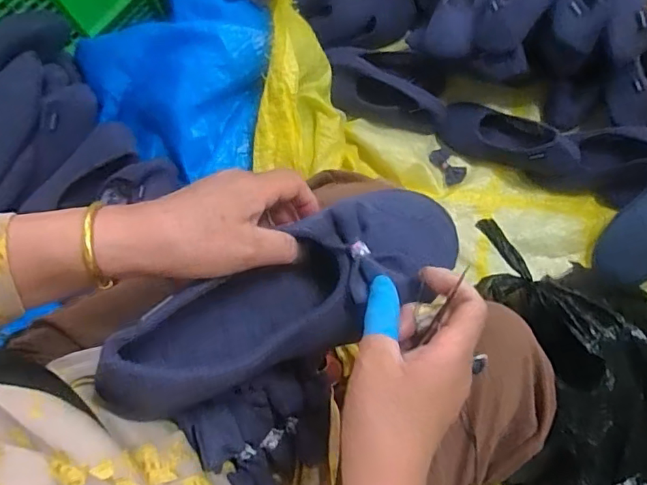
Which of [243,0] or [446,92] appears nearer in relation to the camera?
[243,0]

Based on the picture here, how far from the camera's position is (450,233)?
0.359m

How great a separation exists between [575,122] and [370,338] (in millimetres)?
808

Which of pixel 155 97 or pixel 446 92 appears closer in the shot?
pixel 155 97

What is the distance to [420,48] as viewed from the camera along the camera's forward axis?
922 mm

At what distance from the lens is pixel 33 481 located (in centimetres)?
20.8

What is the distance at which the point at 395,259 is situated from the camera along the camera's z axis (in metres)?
0.337

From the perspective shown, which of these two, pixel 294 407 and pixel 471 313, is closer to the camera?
pixel 471 313

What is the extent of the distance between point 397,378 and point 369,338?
28mm

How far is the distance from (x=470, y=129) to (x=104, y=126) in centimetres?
60.4

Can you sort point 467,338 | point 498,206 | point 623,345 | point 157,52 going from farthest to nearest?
1. point 498,206
2. point 157,52
3. point 623,345
4. point 467,338

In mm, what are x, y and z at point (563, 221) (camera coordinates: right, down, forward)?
(417, -37, 842)

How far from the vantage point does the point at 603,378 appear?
1.610ft

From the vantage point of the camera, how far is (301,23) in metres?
0.807

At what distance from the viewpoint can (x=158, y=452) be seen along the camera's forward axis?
12.72 inches

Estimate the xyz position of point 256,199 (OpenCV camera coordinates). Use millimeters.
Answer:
(-44, -28, 334)

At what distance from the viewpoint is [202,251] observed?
30.8 centimetres

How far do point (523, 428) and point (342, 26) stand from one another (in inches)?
31.88

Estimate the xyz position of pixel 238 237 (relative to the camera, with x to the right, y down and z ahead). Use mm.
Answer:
(-52, -3, 316)

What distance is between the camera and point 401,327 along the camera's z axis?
12.65 inches

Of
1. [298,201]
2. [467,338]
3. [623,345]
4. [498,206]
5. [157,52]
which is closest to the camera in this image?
[467,338]

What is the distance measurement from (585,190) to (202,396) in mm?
767

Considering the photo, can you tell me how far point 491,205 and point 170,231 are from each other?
69.9 cm
